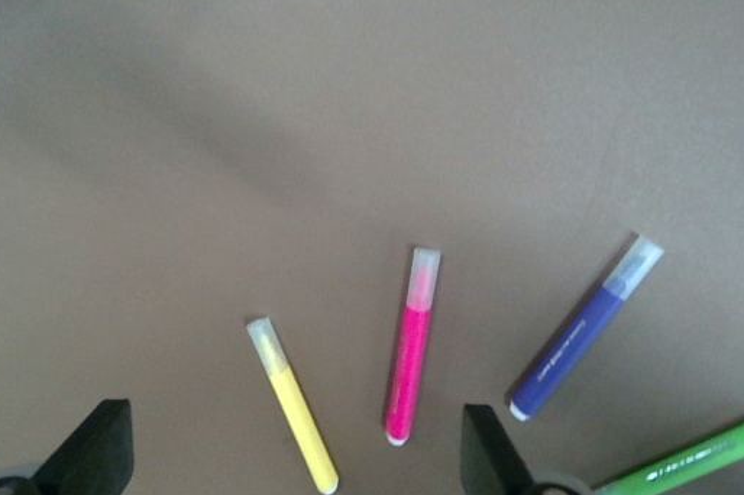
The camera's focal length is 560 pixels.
Q1. right of the claw: the blue marker located at (641, 256)?
A1. Yep.

Q2. At what distance from the camera does the yellow marker located at (262, 335) appear in metres? Round it.
A2. 0.35

Q3. Is the pink marker located at (417, 317) left or right of the gripper, and by how much in metres? Round it. Use signs: + is right.
A3. +0.06

Q4. Find the distance between the pink marker located at (417, 317) and the camera. I need it in metres. Round it.
A4. 0.34

Q5. From the wrist camera's point of view, how high or low is the blue marker located at (641, 256) relative to the gripper's aim in metres? Round it. Use signs: + is down.
A5. -0.03

Q6. Estimate how far the yellow marker located at (262, 335) sits to the left or right of the gripper tips. I need it in metres. Round it. Positive means right.
A6. -0.03

Q7. How far does the TCP still need to travel forward to reach the level of the blue marker located at (641, 256) in metres? Round it.
A7. 0.15

